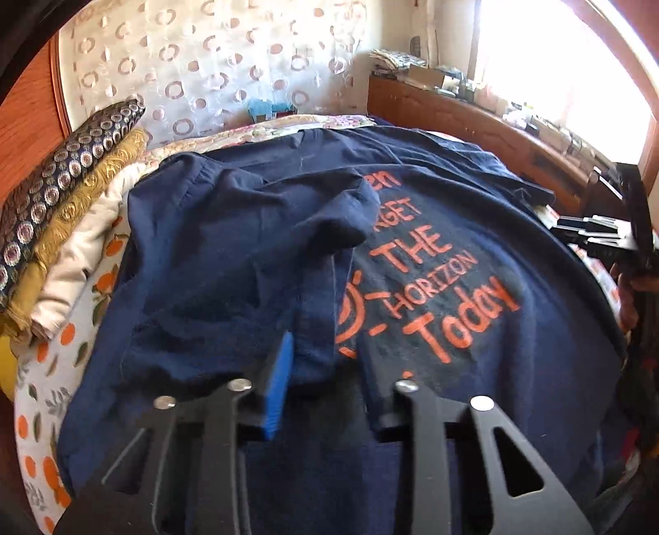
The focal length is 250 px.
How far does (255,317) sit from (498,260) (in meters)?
0.194

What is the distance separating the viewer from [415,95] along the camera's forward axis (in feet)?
4.446

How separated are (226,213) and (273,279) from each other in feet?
0.246

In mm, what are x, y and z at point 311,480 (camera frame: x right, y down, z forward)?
(-5, 92, 87)

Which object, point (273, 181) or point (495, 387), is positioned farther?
point (273, 181)

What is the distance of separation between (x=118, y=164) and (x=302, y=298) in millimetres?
269

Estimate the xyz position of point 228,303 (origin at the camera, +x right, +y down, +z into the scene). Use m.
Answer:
(-0.053, 0.015, 0.135)

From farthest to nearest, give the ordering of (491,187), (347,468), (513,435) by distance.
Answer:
(491,187) > (347,468) > (513,435)

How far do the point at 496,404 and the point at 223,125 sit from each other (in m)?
2.116

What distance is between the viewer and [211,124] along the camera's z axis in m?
1.550

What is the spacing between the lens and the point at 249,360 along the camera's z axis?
117 mm

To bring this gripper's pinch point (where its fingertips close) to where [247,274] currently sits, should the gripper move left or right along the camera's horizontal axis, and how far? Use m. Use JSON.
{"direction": "left", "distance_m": 0.044}

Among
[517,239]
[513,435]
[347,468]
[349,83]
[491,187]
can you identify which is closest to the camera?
[513,435]

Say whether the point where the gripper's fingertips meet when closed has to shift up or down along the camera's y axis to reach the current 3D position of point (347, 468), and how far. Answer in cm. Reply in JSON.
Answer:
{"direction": "down", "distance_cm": 5.3}

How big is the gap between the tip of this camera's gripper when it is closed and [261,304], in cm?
4.0

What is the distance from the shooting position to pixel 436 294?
0.518ft

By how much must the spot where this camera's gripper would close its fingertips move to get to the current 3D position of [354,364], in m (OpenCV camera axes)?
(0.017, 0.010, -0.005)

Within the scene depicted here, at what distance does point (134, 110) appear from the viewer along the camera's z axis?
0.204m

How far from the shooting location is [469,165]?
0.295 meters

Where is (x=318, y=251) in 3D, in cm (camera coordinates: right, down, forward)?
(-0.3, -1.6, 15.9)

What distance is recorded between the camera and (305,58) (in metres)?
1.382

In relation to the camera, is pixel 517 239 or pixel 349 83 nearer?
pixel 517 239

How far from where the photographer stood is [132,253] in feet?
0.508

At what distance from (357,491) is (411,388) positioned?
0.063 m

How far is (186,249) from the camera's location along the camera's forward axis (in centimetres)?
16.4

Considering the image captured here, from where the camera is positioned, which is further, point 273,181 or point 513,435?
point 273,181

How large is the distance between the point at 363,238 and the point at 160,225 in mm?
158
